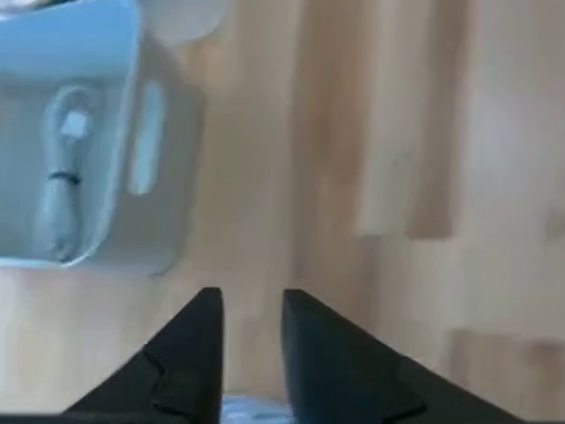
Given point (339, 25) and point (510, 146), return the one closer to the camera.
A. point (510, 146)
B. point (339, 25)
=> A
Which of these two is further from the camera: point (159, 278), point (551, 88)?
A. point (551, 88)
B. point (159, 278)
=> B
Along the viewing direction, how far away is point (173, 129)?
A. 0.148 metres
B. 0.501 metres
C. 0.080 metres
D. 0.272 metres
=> D
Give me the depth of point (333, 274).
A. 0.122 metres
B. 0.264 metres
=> B
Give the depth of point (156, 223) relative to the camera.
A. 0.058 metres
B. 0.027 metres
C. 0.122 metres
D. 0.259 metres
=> D
